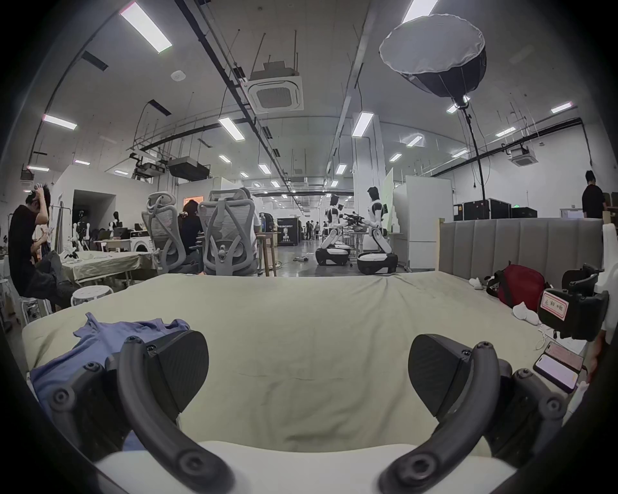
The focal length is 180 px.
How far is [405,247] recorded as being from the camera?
3114mm

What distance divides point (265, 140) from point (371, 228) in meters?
4.873

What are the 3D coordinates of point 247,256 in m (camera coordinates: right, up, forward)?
(-0.526, -0.075, 1.500)

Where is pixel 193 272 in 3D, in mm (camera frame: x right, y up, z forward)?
(-1137, -242, 1559)

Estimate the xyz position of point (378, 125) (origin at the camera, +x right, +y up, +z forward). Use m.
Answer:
(2.460, 4.346, 5.313)

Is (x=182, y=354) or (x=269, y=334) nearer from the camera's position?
(x=182, y=354)

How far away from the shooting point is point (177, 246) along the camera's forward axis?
4.585 ft

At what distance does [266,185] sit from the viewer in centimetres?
742.5

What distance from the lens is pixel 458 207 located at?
355.5cm

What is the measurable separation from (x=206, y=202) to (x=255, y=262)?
0.675 metres

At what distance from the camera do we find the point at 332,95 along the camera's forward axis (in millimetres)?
4039

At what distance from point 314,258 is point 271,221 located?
8.456 ft

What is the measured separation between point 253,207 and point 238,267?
50.6cm

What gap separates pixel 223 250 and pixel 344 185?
660.6 cm

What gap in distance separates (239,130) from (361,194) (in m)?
4.150

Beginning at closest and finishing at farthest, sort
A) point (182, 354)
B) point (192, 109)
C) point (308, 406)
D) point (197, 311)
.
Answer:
point (182, 354) < point (308, 406) < point (197, 311) < point (192, 109)

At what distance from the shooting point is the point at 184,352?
2.52 inches

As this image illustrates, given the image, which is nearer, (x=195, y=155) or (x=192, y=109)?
(x=192, y=109)

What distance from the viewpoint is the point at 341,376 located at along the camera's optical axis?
293 mm

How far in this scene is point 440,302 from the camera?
591mm

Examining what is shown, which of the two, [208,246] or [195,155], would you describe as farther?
[195,155]

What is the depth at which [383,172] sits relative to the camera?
557.5 cm

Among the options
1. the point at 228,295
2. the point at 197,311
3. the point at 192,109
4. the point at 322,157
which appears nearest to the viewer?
the point at 197,311
